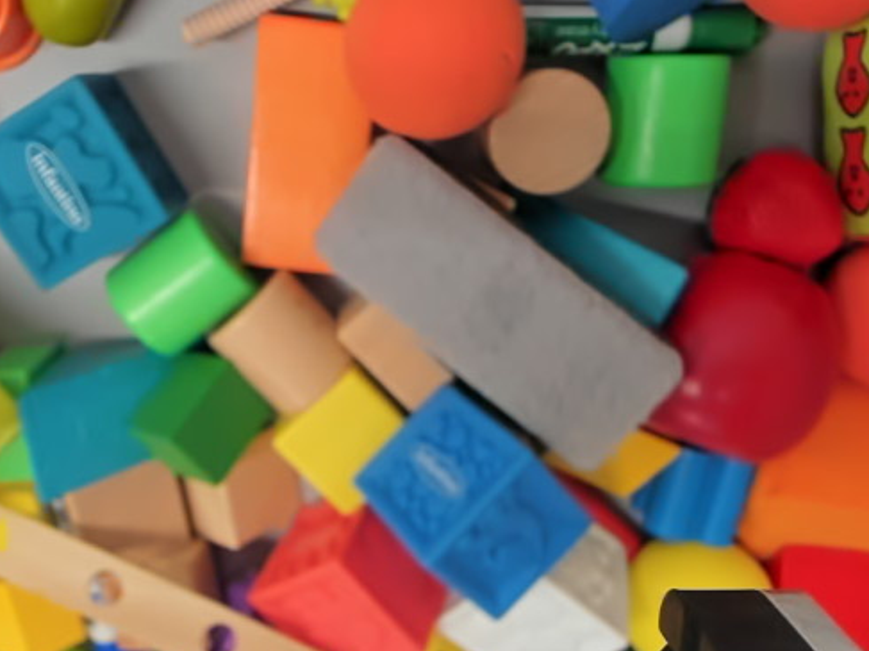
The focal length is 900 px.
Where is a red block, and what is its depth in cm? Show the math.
Pixel: (345, 589)
Edges: (277, 546), (435, 625)
Apparent size = √((435 - 277)² + (625 - 546)²) = 177 px
True size ≈ 7.4 cm
Distance from the camera = focal length × true size / apparent size = 900 × 7.4 / 177 = 37.6 cm
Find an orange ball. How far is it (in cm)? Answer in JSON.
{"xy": [436, 41], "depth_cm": 27.7}
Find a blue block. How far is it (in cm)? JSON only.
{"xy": [473, 500], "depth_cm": 30.4}
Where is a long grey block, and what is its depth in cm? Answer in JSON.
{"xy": [496, 300], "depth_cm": 30.4}
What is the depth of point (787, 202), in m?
0.32
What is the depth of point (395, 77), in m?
0.29
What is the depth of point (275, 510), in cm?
39.6
